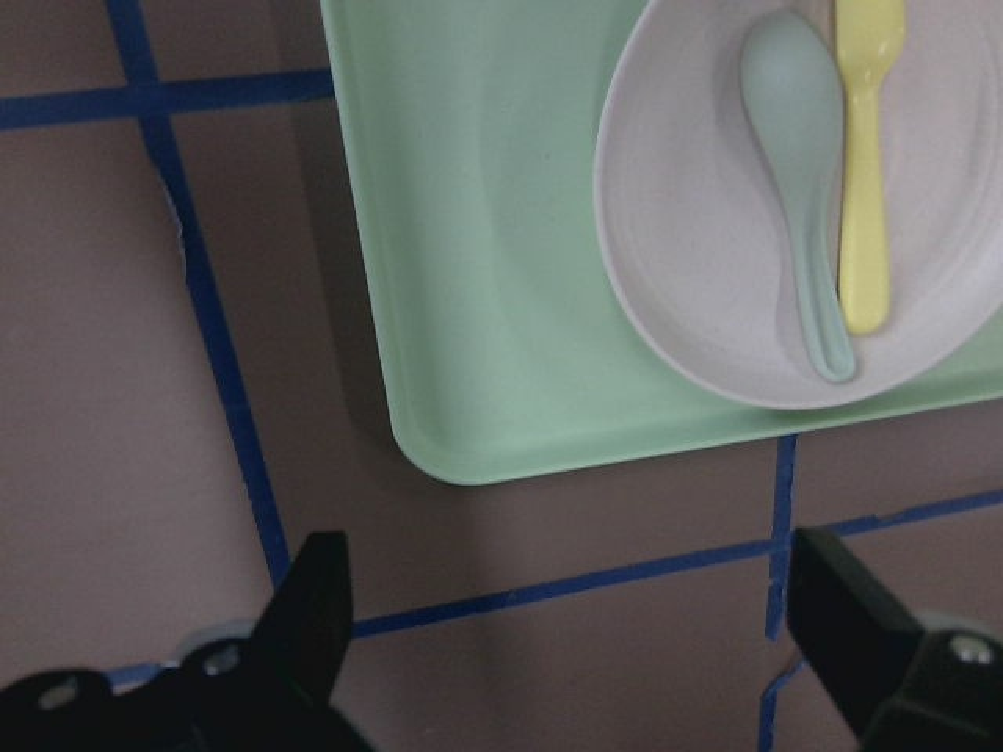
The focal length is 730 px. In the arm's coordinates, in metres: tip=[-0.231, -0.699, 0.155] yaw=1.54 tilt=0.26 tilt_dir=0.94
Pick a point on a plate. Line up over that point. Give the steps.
Plate: at (691, 227)
Spot straight below the gripper: (471, 343)
Offset right in the image ≈ 0.093 m
Offset up in the image ≈ 0.044 m
Image right, in the arm's axes = (cos(yaw), sin(yaw)) = (cos(1.54), sin(1.54)) = (0.031, 1.000)
Image up, in the arm's axes = (-sin(yaw), cos(yaw)) = (-1.000, 0.031)
Move = offset right × image right + offset up × image up = 0.093 × (0.031, 1.000) + 0.044 × (-1.000, 0.031) = (-0.041, 0.094) m
Goal = tip + move = (-0.231, -0.699) + (-0.041, 0.094) = (-0.272, -0.605) m
Length of the move = √((-0.041)² + 0.094²) = 0.103 m
Lined up before the move (within 0.02 m)? 0.103 ≥ 0.02, so no
